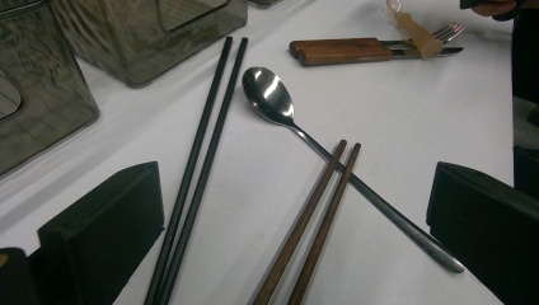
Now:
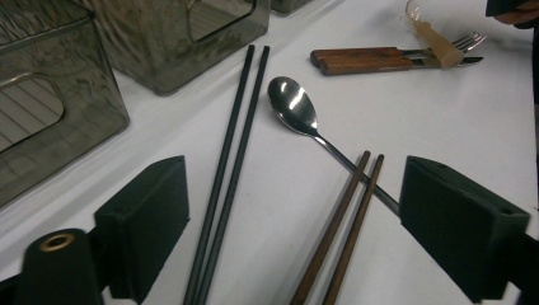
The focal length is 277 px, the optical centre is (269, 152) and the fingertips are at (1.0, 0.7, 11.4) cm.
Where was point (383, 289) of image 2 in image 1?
[356, 277]
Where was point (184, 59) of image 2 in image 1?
[158, 50]
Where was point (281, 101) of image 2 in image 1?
[255, 90]
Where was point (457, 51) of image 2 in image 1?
[436, 41]
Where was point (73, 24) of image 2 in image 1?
[24, 7]
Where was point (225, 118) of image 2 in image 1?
[199, 110]
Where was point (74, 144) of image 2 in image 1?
[37, 136]
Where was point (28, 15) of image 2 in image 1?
out of view
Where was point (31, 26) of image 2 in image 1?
out of view
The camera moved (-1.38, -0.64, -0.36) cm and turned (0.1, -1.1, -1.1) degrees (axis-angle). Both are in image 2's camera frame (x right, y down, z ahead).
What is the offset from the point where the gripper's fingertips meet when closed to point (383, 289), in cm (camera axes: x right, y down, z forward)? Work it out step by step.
Same point in image 1: (356, 277)
Lens distortion: small
Corrected for the turn = (356, 277) rotated by (-0.1, 1.1, 1.1) degrees = (360, 280)
Shift in x = 360 − 383 = -23 px
Pixels from centre = 360 − 269 = 91 px
Depth = (focal length × move right − pixels from centre × move ahead) ÷ shift = (277 × (-1.38) − 91 × (-0.36)) ÷ (-23) = (-382.26 − (-32.76)) ÷ (-23) = -349.5 ÷ (-23) = 15.2 cm
Right of the camera = (x − centre x) × depth ÷ focal length = (383 − 269) × 15.2 ÷ 277 = 6.3 cm
Down from the camera = (y − centre y) × depth ÷ focal length = (289 − 152) × 15.2 ÷ 277 = 7.5 cm
From the fingertips = (right, down, depth) − fingertips = (6.3, 7.5, 15.2) − (1.0, 0.7, 11.4) = (5.3, 6.8, 3.8) cm
Between the fingers? no
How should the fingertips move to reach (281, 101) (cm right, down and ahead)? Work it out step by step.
Same point in image 1: (255, 90)
Lens distortion: small
Corrected for the turn = (255, 90) rotated by (-0.1, 1.1, 1.1) degrees = (262, 90)
Shift in x = 262 − 281 = -19 px
Pixels from centre = 262 − 269 = -7 px
Depth = (focal length × move right − pixels from centre × move ahead) ÷ shift = (277 × (-1.38) − (-7) × (-0.36)) ÷ (-19) = (-382.26 − 2.52) ÷ (-19) = -384.78 ÷ (-19) = 20.3 cm
Right of the camera = (x − centre x) × depth ÷ focal length = (281 − 269) × 20.3 ÷ 277 = 0.9 cm
Down from the camera = (y − centre y) × depth ÷ focal length = (101 − 152) × 20.3 ÷ 277 = -3.7 cm
From the fingertips = (right, down, depth) − fingertips = (0.9, -3.7, 20.3) − (1.0, 0.7, 11.4) = (-0.1, -4.4, 8.9) cm
Between the fingers? no
